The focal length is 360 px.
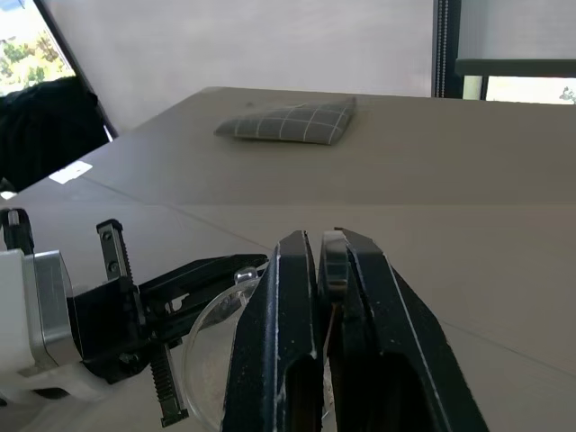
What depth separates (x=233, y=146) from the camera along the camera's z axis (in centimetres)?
58.5

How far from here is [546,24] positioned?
0.551 metres

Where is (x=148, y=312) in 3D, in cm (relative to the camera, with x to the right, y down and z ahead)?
(-7.3, 5.3, 19.1)

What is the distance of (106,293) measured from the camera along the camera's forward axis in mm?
181

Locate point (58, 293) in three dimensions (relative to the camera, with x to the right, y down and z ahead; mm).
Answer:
(-91, 32, 141)

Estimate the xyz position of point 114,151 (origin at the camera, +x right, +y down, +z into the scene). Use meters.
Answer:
(-0.340, -0.128, 0.709)

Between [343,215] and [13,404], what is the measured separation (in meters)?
0.306

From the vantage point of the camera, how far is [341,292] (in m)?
0.065

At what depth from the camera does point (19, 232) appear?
0.167 metres

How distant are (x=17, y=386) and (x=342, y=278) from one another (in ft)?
0.530

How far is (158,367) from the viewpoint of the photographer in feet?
0.634

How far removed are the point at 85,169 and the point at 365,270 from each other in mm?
722

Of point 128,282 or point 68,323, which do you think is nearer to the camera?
point 68,323

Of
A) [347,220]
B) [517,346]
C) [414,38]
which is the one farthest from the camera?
[414,38]

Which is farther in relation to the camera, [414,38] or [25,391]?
[414,38]

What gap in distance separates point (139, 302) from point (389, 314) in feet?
0.524

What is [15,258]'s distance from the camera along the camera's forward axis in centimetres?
14.2

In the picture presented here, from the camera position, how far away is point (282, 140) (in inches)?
21.92

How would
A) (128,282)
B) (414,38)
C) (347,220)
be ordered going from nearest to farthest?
(128,282), (347,220), (414,38)

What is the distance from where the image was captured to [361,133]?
0.519m

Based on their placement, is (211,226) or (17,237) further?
(211,226)

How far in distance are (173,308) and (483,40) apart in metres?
0.691
